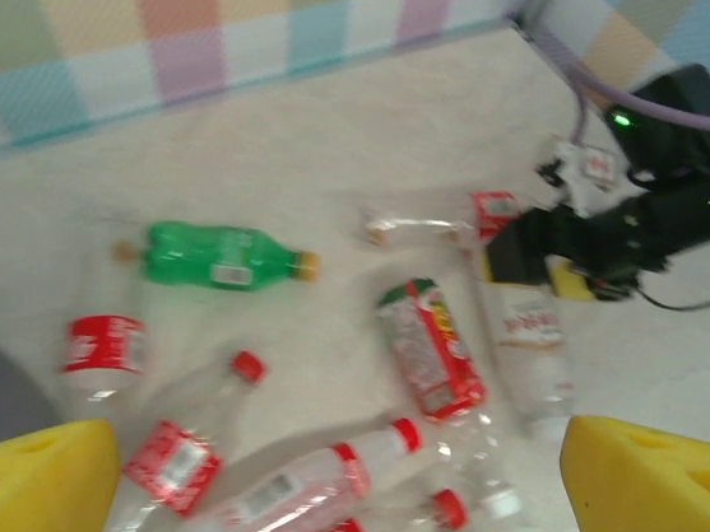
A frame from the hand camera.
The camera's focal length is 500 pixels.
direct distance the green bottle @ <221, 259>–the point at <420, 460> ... 253 mm
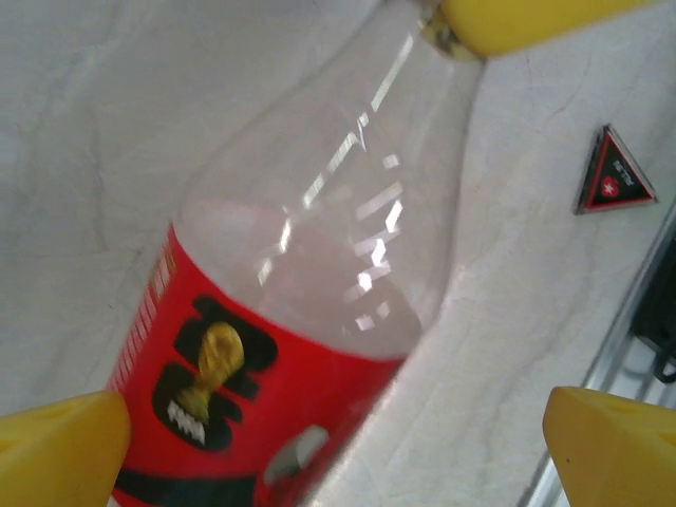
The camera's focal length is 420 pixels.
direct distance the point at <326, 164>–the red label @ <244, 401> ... 190 mm
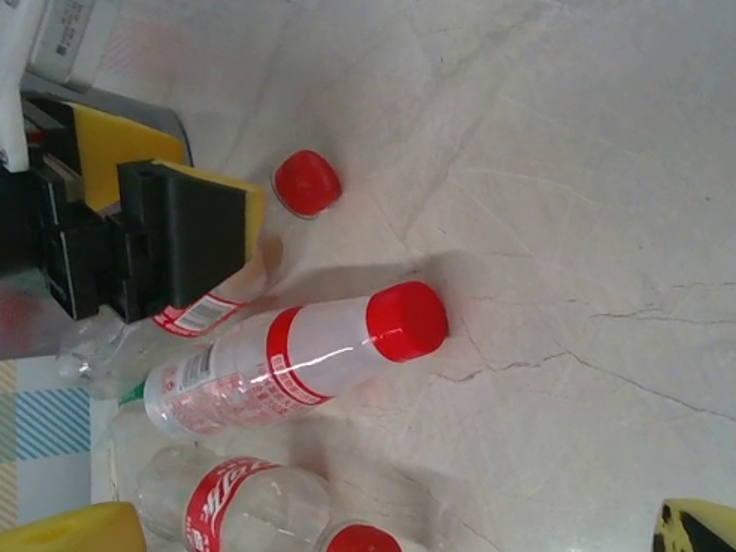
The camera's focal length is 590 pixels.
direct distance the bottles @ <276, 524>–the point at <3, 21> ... 224 mm
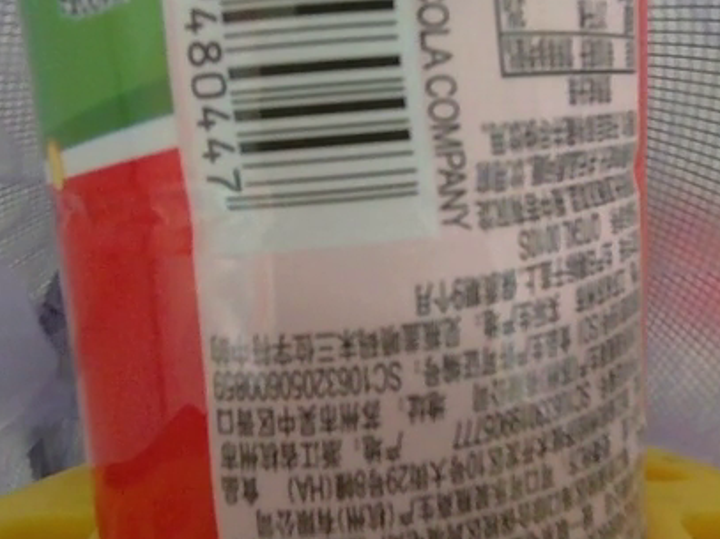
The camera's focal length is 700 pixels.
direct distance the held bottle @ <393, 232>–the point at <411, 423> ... 14 mm
